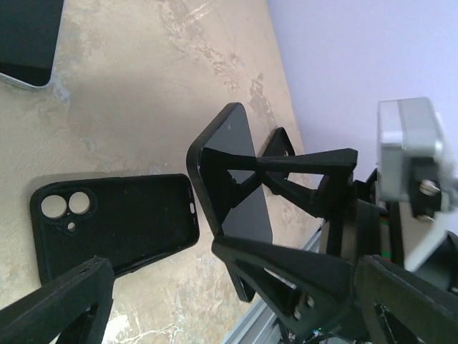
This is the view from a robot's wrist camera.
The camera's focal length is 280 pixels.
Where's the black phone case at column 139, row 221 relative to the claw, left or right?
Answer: Left.
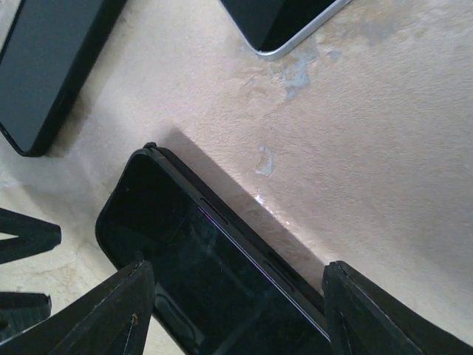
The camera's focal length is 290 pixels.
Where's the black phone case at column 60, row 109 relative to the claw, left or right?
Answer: Left.
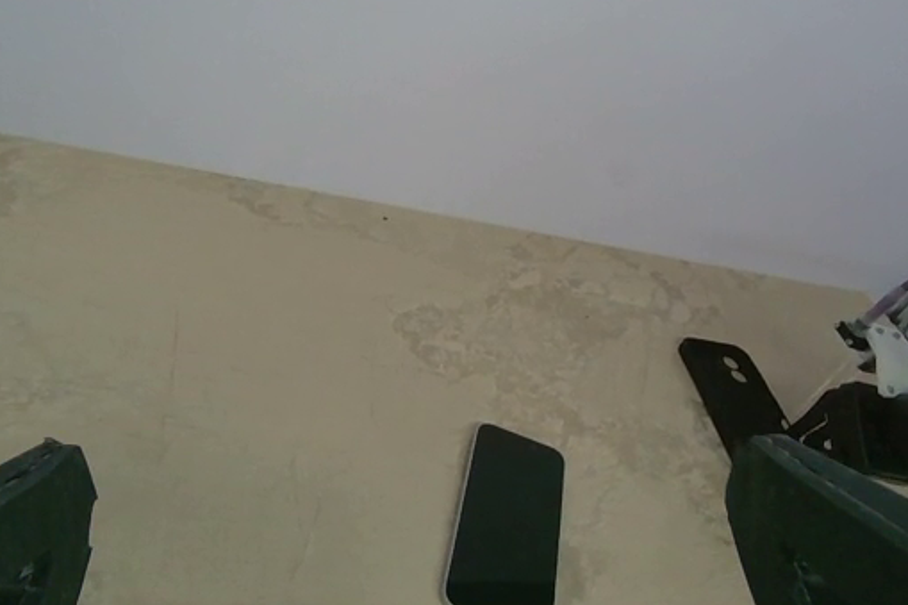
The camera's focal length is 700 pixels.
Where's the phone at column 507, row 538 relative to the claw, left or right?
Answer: Right.
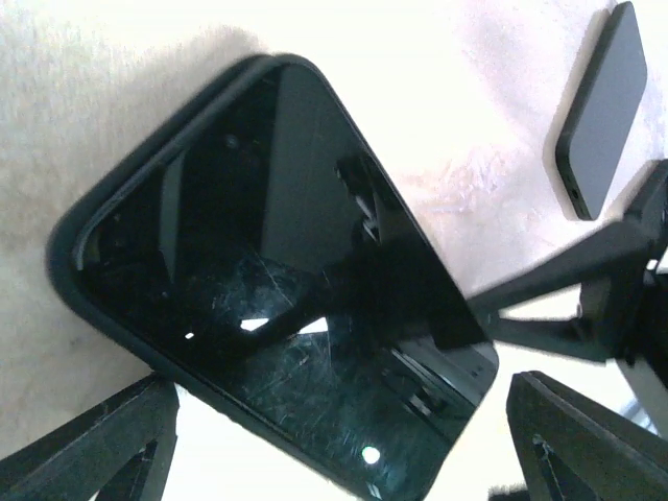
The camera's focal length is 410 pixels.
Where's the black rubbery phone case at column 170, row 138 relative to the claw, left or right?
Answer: Left.
